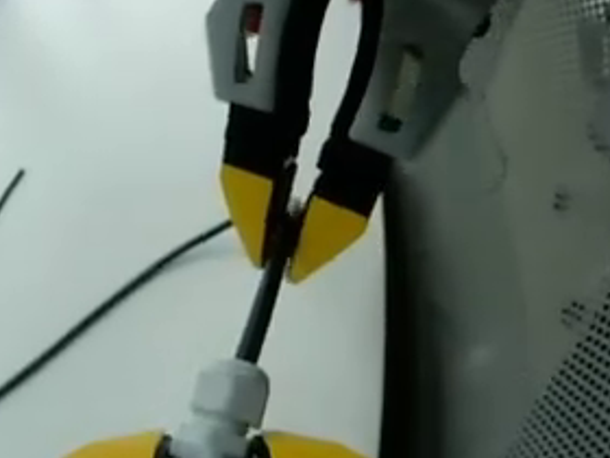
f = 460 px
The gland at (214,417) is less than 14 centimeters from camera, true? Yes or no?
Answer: yes
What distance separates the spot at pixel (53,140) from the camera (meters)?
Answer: about 0.443 meters
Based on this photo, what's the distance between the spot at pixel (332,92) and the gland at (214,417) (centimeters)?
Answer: about 32.9 centimeters
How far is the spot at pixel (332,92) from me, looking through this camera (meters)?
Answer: about 0.388 meters
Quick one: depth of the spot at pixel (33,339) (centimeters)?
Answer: about 28.4 centimeters
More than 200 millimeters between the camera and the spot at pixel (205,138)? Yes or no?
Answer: yes
